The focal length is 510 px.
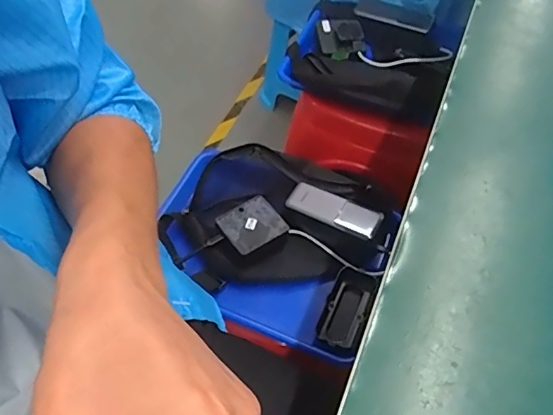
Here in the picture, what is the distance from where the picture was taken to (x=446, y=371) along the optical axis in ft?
0.882

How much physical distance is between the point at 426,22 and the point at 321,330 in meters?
0.543

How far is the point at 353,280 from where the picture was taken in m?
0.664

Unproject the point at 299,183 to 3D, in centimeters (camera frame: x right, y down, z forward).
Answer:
(3.2, -3.3, 72.4)

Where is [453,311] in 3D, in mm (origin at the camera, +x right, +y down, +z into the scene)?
(100, 60, 291)

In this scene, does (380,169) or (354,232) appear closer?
(354,232)

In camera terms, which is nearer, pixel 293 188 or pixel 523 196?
pixel 523 196

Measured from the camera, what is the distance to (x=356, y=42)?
2.690 ft

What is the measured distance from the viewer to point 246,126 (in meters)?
1.554

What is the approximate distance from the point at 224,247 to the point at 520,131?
383 millimetres

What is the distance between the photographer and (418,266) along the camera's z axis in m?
0.308

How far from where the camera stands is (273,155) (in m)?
0.726

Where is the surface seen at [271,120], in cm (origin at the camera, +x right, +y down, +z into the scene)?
(-1.5, -25.7, 151.3)

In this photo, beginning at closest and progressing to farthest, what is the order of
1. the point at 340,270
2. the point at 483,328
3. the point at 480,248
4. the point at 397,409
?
the point at 397,409 → the point at 483,328 → the point at 480,248 → the point at 340,270

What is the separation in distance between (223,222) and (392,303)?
0.415 m

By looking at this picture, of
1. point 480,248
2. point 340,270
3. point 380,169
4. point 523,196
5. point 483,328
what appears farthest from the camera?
point 380,169

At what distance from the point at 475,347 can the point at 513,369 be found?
0.021 meters

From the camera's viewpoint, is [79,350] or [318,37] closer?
[79,350]

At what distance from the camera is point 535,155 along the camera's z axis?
1.234 ft

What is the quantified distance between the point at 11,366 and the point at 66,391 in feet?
0.666

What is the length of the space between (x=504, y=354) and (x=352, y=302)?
0.391 meters

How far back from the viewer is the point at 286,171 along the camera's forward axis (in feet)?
2.389

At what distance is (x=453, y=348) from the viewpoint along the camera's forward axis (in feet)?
0.907
